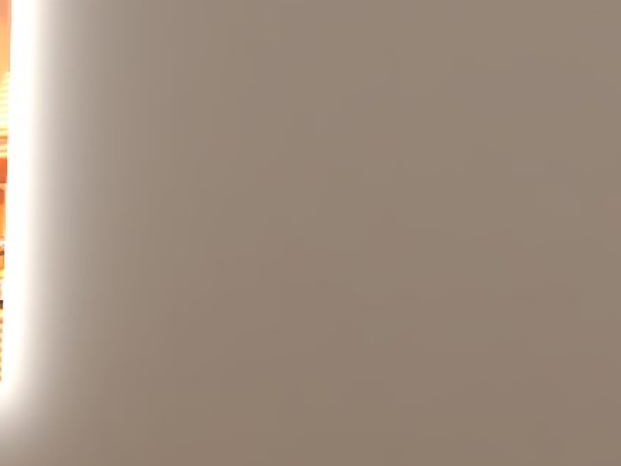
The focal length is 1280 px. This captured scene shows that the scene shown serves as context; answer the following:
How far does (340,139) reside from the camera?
8.16 feet

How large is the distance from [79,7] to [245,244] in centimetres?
67

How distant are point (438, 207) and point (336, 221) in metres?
0.22

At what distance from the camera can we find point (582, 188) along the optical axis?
2244mm

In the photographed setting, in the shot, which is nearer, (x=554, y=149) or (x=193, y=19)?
(x=554, y=149)

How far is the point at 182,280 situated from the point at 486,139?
2.39 ft

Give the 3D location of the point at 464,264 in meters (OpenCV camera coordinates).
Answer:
(0.29, 0.06, 2.36)

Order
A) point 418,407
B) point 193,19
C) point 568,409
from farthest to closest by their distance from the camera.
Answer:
1. point 193,19
2. point 418,407
3. point 568,409

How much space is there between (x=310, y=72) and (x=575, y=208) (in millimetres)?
609

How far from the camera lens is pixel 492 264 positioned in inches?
91.7

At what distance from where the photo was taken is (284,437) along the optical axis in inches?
100

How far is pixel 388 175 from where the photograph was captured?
2434 mm

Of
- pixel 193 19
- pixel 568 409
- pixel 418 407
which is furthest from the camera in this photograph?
pixel 193 19

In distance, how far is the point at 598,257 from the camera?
2.23 m

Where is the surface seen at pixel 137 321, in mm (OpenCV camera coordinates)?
(-361, 184, 2724)

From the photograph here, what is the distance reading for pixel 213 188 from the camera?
2632 millimetres

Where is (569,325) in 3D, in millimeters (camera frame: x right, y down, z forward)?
(462, 164, 2256)

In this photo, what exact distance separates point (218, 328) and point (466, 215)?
590 millimetres

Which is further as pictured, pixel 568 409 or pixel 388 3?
pixel 388 3

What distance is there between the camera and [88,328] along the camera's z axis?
2.79 m

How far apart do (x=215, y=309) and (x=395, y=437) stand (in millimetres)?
468

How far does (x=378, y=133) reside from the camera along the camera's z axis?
2.45 m
